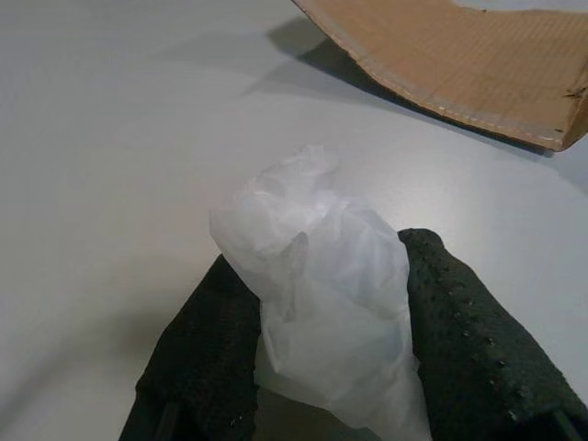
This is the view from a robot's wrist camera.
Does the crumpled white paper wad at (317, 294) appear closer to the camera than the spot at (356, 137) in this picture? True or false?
true
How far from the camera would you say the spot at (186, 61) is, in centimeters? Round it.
24 cm
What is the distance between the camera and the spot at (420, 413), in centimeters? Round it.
7 cm
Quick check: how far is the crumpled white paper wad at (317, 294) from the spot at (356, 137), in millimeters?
128 mm
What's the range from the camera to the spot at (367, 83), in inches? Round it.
8 in
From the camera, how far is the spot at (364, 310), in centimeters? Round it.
7 cm
